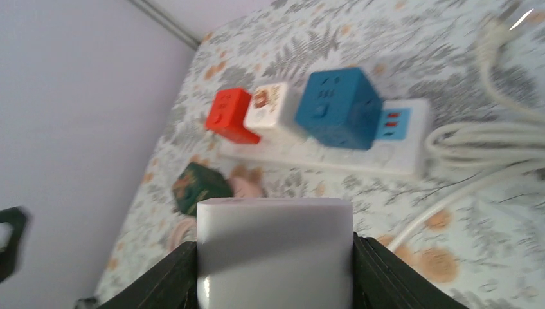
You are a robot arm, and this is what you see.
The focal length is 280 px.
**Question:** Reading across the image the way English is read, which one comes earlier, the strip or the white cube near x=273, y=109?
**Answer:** The white cube

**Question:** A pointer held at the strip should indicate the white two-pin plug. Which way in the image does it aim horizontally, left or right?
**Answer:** Left

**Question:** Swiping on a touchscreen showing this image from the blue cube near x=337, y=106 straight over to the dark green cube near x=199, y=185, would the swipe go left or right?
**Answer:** Left

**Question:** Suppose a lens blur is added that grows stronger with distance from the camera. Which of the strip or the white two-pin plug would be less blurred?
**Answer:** The white two-pin plug

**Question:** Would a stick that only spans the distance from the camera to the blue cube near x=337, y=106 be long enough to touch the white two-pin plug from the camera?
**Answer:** Yes

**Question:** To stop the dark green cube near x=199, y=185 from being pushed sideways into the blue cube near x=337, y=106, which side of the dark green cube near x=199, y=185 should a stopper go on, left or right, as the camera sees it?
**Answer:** Right

